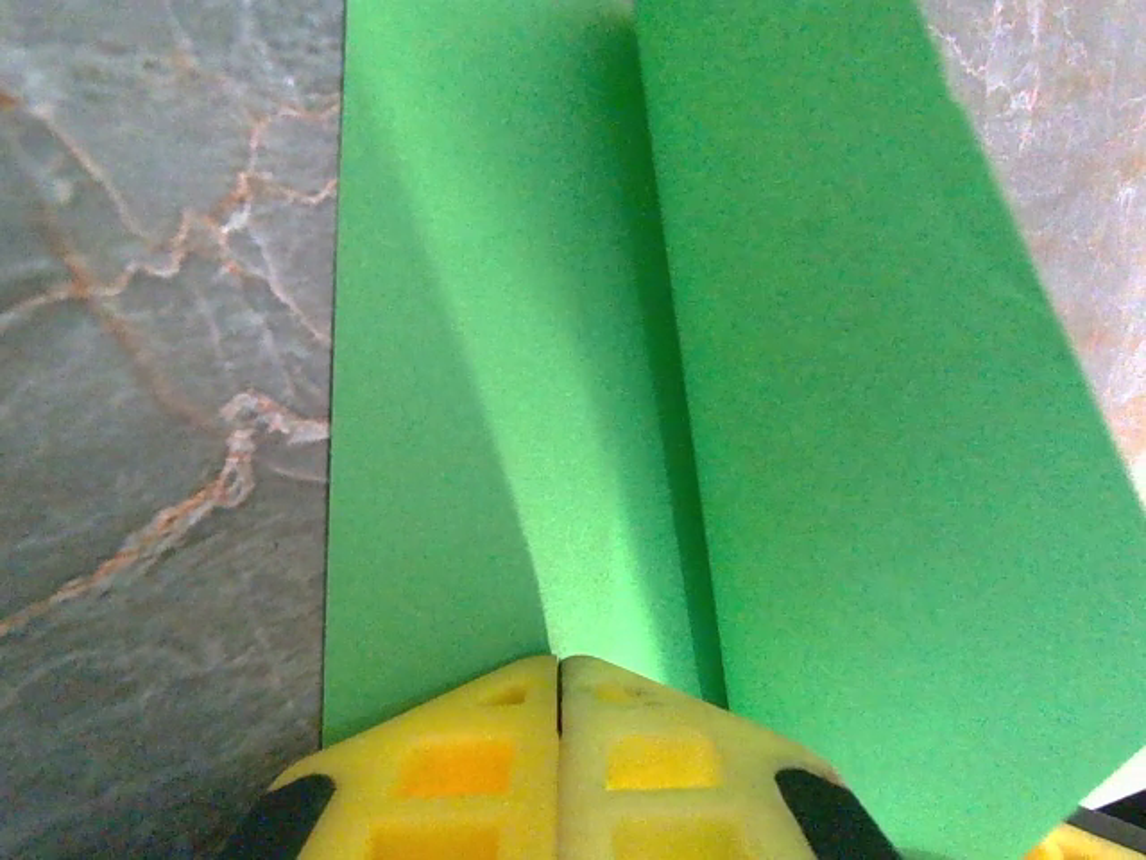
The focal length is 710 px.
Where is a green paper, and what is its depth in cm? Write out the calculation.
Position in the image: (924, 518)
Opposite edges: (696, 447), (1088, 394)
Size in the image = sqrt((1088 - 696)^2 + (447 - 394)^2) = 396 px
Actual size: about 4.3 cm
Distance from the camera = focal length * actual size / size in the image = 710 * 4.3 / 396 = 7.7 cm
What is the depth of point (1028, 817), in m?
0.094
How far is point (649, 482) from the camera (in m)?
0.096
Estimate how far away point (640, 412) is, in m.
0.093
